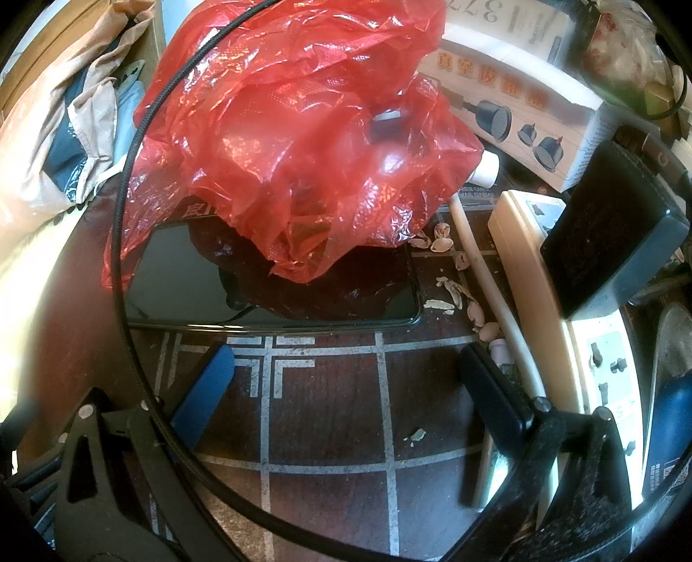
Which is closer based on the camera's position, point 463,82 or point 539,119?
point 539,119

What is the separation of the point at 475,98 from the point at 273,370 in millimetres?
343

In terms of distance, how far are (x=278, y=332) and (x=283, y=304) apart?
0.017 m

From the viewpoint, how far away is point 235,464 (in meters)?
0.100

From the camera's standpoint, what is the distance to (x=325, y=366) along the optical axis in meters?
0.133

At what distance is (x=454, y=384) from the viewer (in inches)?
4.78

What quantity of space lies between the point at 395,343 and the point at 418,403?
35 millimetres

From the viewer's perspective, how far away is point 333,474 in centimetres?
9.8

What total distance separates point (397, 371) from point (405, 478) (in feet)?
0.188

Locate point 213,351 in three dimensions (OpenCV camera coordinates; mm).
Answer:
(-59, 35, 111)

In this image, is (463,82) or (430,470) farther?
(463,82)

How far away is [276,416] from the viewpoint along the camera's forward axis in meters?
0.117

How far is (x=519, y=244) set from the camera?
140 millimetres

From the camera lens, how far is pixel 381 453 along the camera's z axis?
104mm

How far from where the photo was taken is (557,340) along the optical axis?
9.8 cm

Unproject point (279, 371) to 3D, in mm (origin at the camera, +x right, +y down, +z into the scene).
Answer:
(-32, 50, 131)

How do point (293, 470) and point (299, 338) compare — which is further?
point (299, 338)

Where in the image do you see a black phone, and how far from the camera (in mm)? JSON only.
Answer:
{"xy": [267, 285], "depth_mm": 159}
